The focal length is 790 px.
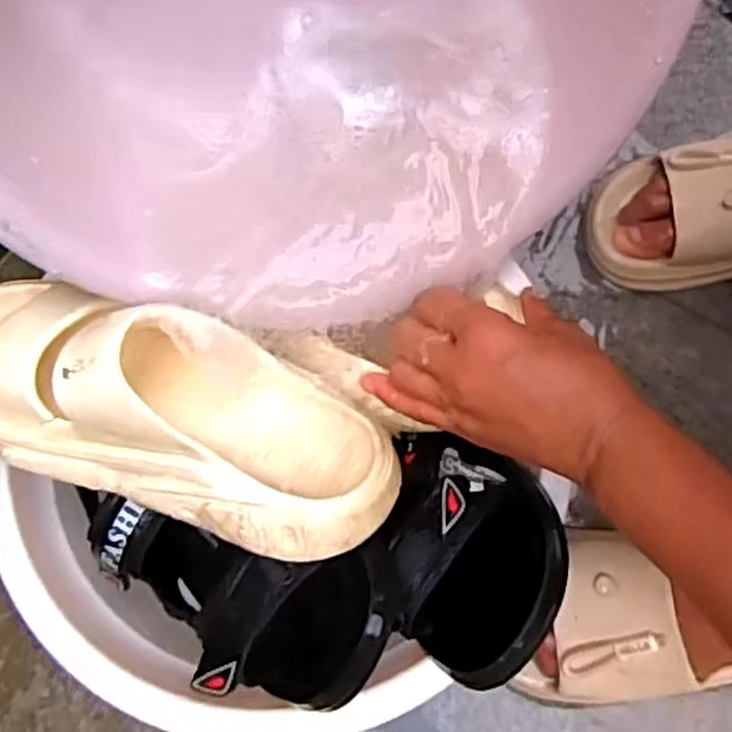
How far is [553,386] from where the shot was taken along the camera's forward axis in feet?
1.299

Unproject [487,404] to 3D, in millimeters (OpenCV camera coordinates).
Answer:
(65, 18, 417)

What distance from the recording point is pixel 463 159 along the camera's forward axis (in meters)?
0.443

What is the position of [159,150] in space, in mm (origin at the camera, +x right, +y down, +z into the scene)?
(-121, -130, 468)

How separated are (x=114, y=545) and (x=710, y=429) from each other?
1.384 ft

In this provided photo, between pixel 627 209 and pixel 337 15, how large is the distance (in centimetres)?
27.5

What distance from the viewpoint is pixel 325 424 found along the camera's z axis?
450 millimetres

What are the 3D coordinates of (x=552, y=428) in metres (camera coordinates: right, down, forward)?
(0.096, 0.030, 0.402)

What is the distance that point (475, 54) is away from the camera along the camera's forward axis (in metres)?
0.449

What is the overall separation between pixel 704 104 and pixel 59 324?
54.3 centimetres

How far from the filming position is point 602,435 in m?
0.384

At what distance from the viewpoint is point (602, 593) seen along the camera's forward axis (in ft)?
1.633

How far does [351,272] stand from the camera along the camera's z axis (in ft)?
1.483

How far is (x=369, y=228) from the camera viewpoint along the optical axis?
44.6 cm

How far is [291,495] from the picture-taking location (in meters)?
0.406
